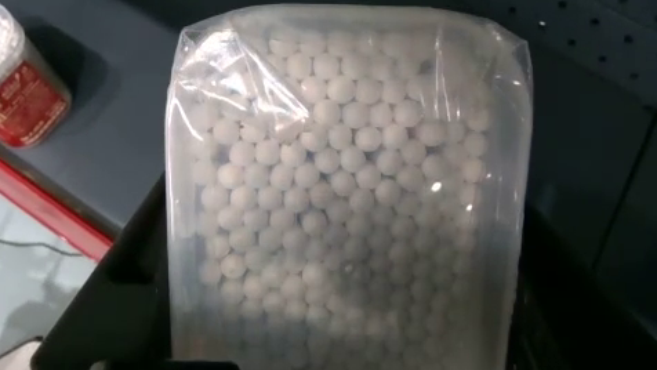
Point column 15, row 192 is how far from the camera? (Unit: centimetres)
29.3

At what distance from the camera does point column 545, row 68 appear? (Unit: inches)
14.0

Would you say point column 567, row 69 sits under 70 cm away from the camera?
yep

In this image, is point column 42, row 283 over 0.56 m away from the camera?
yep

